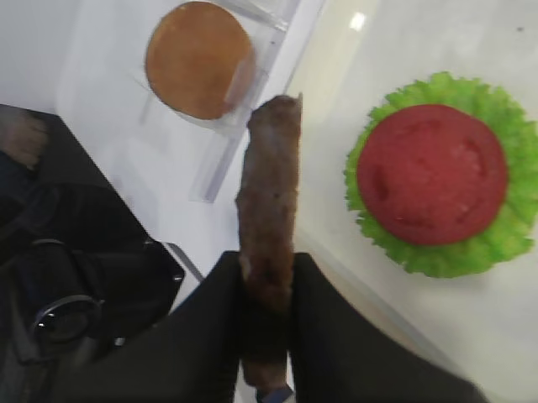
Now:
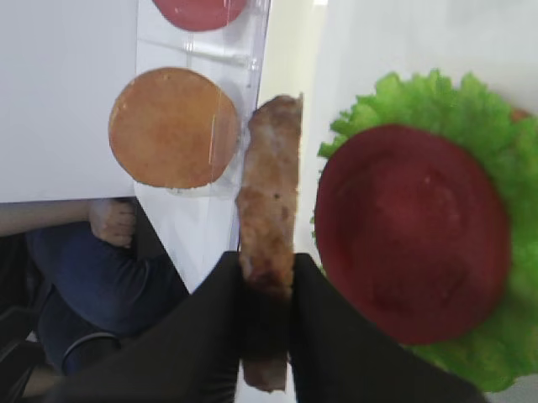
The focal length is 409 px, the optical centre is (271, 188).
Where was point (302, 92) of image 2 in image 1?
[338, 64]
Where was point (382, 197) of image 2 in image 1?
[424, 151]
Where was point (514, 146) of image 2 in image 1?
[521, 135]
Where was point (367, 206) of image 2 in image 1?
[409, 156]
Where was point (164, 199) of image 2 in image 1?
[112, 124]
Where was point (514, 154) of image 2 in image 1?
[520, 139]
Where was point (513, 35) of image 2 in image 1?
[523, 70]
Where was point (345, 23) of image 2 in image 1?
[395, 23]
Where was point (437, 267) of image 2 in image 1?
[457, 198]
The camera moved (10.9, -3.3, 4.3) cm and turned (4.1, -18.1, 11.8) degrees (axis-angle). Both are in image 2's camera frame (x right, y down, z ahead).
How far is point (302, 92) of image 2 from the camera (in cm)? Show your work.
In image 1: (338, 64)
Lens distortion: small
With the camera's turn undone = (338, 64) rotated by (-4.1, 18.1, -11.8) degrees = (451, 59)
Disparity in x = 451 - 302 = 149 px
Pixels from centre = 451 - 271 = 180 px
Depth = (focal length · move right - pixels from centre · move ahead) / disparity = (409 · 10.9 - 180 · 4.3) / 149 = (4458.1 - 774) / 149 = 3684.1 / 149 = 24.7 cm
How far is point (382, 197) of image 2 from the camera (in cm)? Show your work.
In image 1: (424, 151)
Lens distortion: small
With the camera's turn undone = (424, 151) rotated by (-4.1, 18.1, -11.8) degrees = (584, 125)
Disparity in x = 584 - 382 = 202 px
Pixels from centre = 584 - 271 = 313 px
Depth = (focal length · move right - pixels from centre · move ahead) / disparity = (409 · 10.9 - 313 · 4.3) / 202 = (4458.1 - 1345.9) / 202 = 3112.2 / 202 = 15.4 cm
